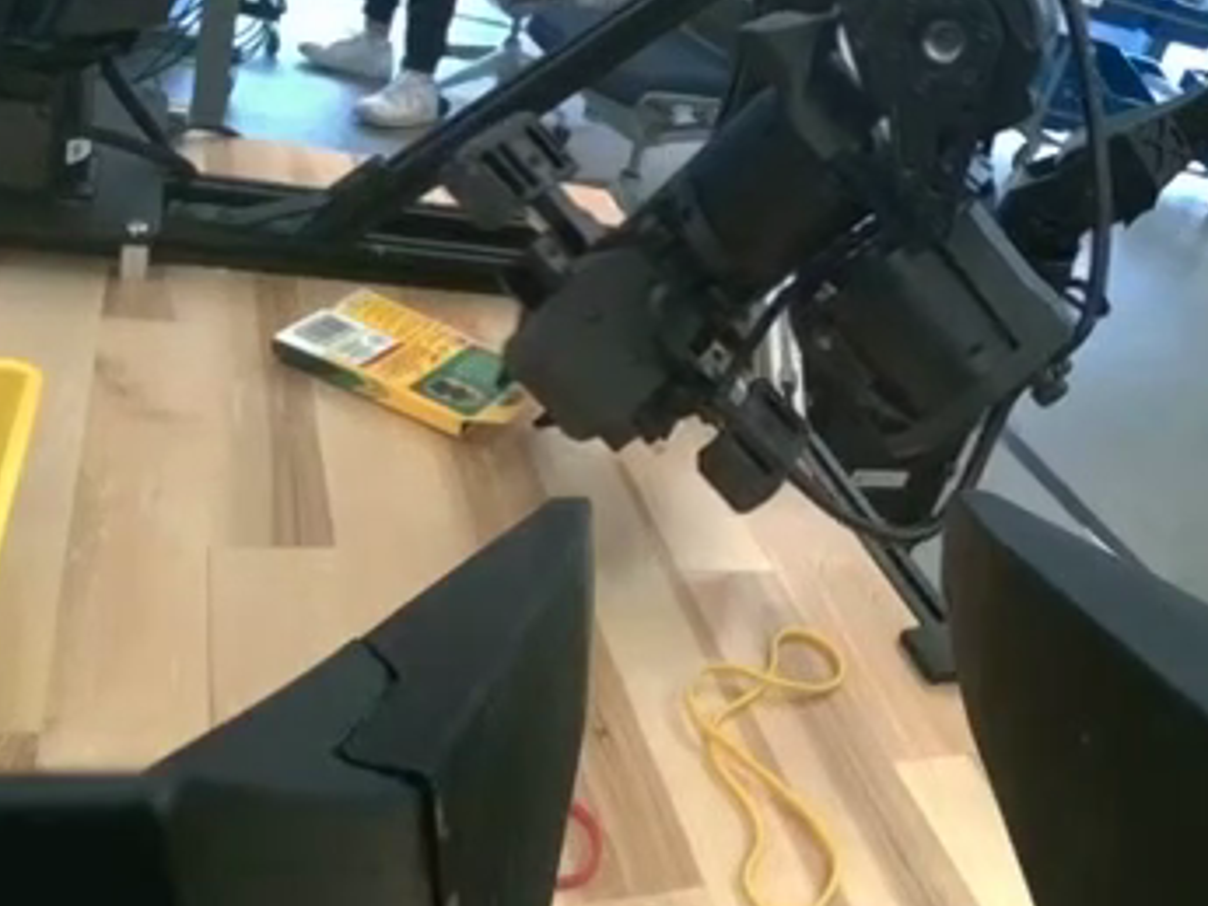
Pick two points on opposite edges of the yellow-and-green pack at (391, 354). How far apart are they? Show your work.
True size ≈ 11.1 cm
Edges: (308, 317), (522, 413)
Apparent size = √((522 - 308)² + (413 - 317)²) = 235 px
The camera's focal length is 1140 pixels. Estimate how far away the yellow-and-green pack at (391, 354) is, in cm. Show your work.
Depth = focal length · true size / apparent size = 1140 · 11.1 / 235 = 53.8 cm
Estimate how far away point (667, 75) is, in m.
2.490
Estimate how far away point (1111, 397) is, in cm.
297.2
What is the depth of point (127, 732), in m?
0.319
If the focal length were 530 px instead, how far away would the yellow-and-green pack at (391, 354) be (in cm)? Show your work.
Depth = focal length · true size / apparent size = 530 · 11.1 / 235 = 25.0 cm
